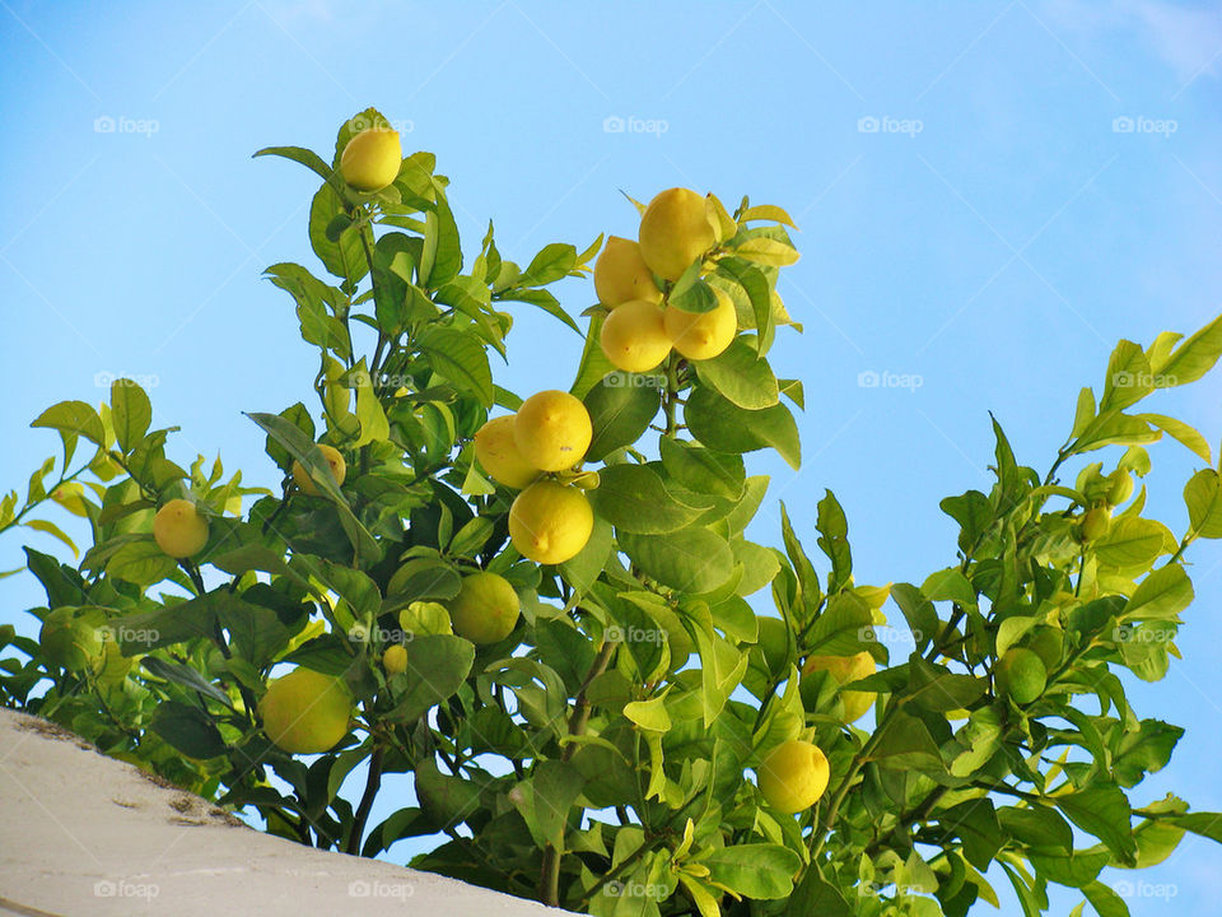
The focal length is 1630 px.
Judge whether the cluster of lemons @ (x=643, y=296) lies more than 70 cm away from the camera. Format: JSON
Answer: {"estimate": true}
Report the depth value at the green unripe lemon @ (x=306, y=711). In cm, please. Format: JSON
Answer: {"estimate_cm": 134}
What distance separates the green leaf @ (x=741, y=426) from the camera, in cm? Format: JSON
Answer: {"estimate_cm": 122}
Tell me how far into the scene the point at (x=667, y=549) sits, measured from the camera. In cm, please. Format: JSON
Answer: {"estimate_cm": 127}
Guess how far the point at (x=620, y=674) is from the lens. In cm, please. Format: JSON
Answer: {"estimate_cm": 134}
If I'm looking through this camera, how far away is the point at (x=355, y=278), in cm? Format: JSON
Answer: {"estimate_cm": 163}
